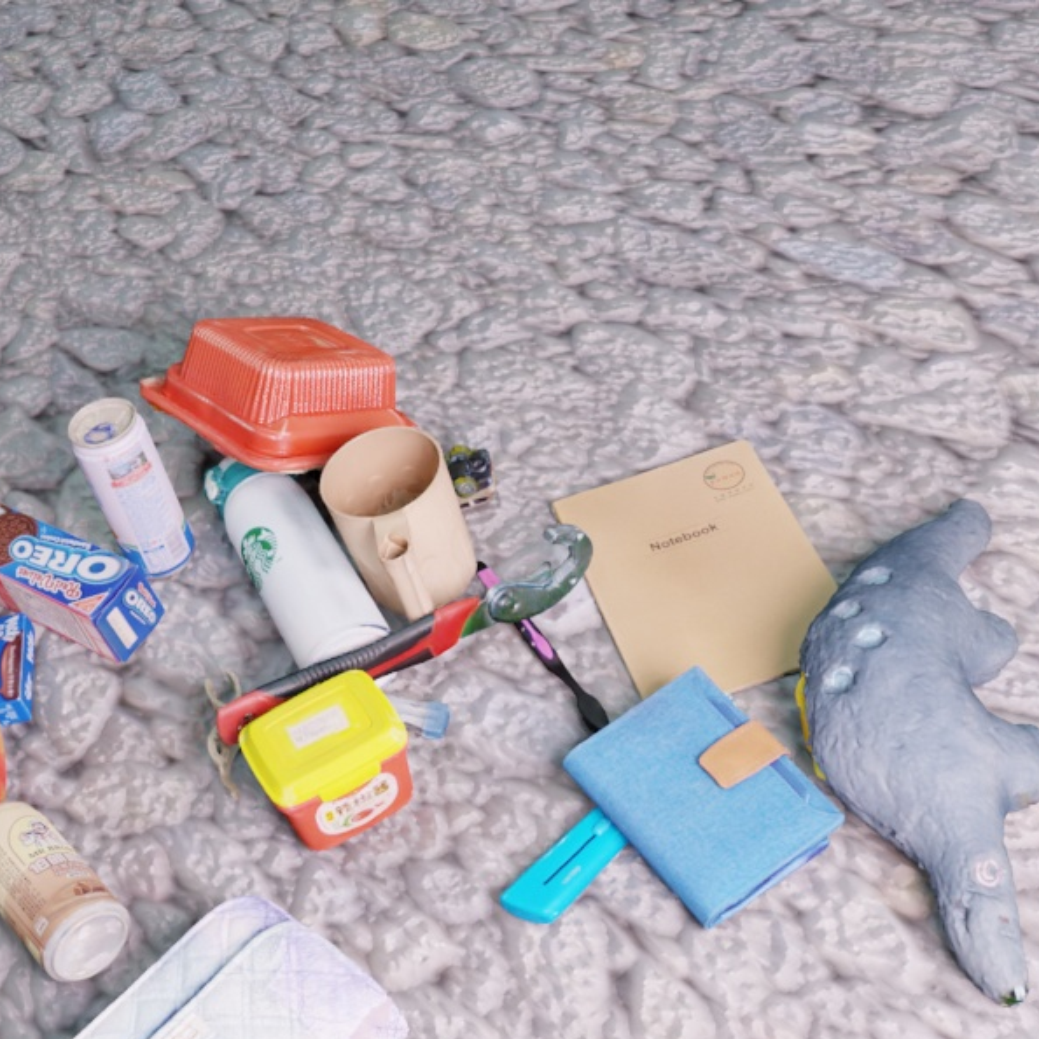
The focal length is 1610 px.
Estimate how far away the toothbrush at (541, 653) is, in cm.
105.4
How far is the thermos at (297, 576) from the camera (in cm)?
110.9
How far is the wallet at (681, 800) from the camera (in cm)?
92.6
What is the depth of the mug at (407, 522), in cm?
107.0
